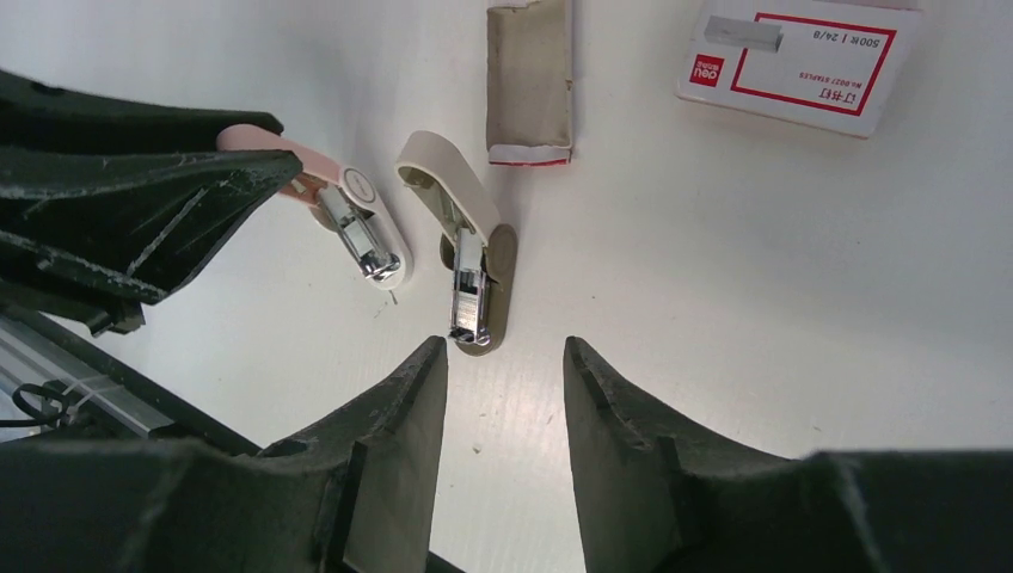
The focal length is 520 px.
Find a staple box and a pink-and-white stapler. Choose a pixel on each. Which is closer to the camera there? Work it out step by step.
Staple box: at (789, 54), depth: about 17.4 cm
Pink-and-white stapler: at (358, 221), depth: about 25.6 cm
Comparison: 17.4 < 25.6
Answer: staple box
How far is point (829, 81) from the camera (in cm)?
17.0
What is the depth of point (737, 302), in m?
0.20
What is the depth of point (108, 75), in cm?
40.1
